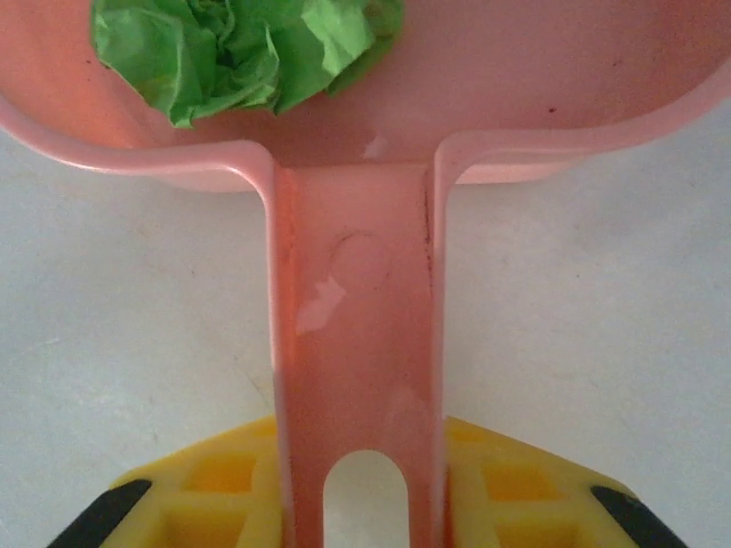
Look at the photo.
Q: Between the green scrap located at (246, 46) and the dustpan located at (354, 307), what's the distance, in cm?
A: 5.8
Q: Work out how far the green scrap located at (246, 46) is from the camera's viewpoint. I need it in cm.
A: 8.8
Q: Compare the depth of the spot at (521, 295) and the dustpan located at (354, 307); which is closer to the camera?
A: dustpan located at (354, 307)
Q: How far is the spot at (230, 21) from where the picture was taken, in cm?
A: 8.7
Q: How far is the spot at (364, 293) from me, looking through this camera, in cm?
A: 6.9
